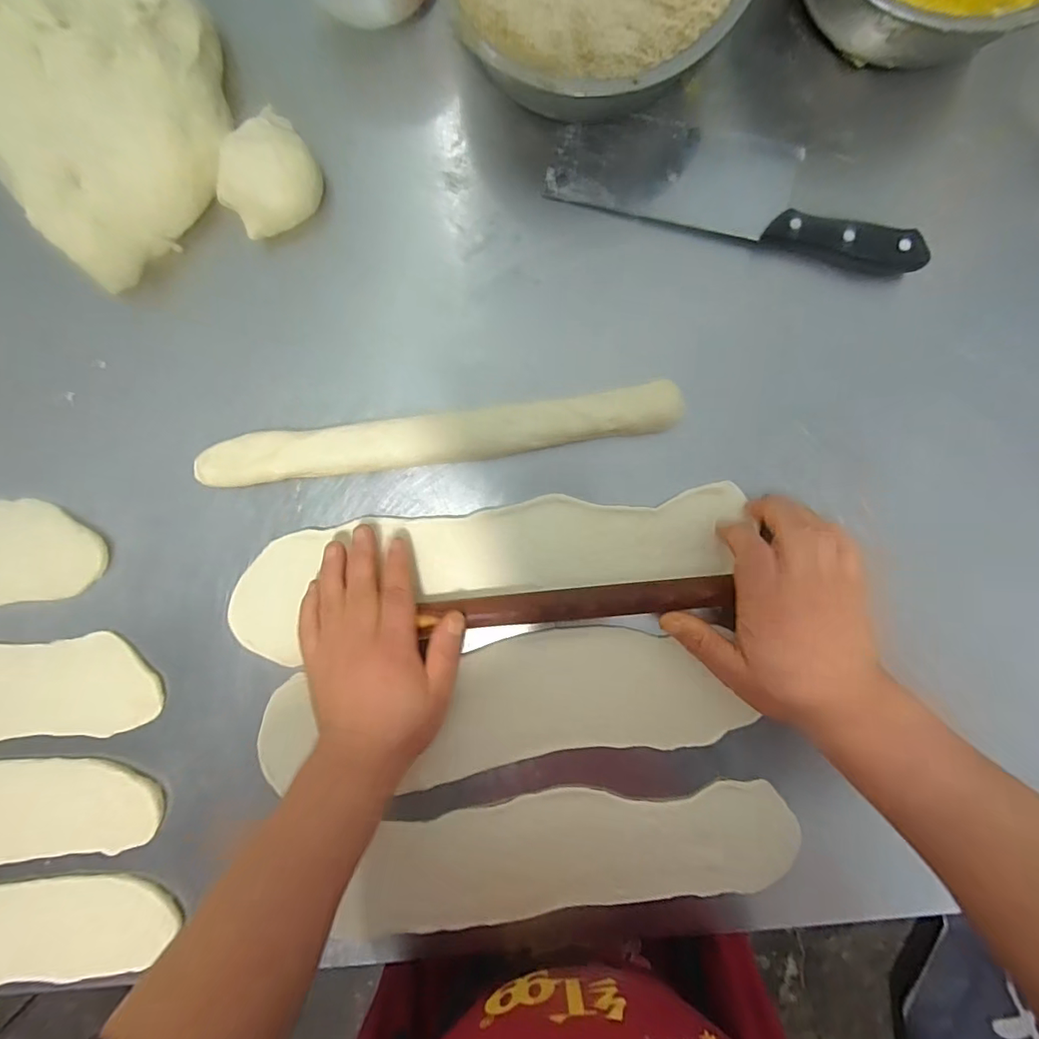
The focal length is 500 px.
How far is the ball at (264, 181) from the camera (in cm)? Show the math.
Opposite edges: (231, 132), (303, 224)
Physical size ≈ 8.3 cm
Size in the image = √((303 − 231)² + (224 − 132)²) = 117 px
Distance = focal length × physical size ÷ size in the image = 500 × 8.3 ÷ 117 = 35.5 cm
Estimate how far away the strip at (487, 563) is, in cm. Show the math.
Opposite edges: (228, 616), (746, 501)
Physical size ≈ 39.8 cm
Size in the image = √((746 − 228)² + (616 − 501)²) = 531 px
Distance = focal length × physical size ÷ size in the image = 500 × 39.8 ÷ 531 = 37.5 cm
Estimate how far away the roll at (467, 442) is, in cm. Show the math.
Opposite edges: (194, 467), (683, 407)
Physical size ≈ 36.1 cm
Size in the image = √((683 − 194)² + (467 − 407)²) = 493 px
Distance = focal length × physical size ÷ size in the image = 500 × 36.1 ÷ 493 = 36.6 cm
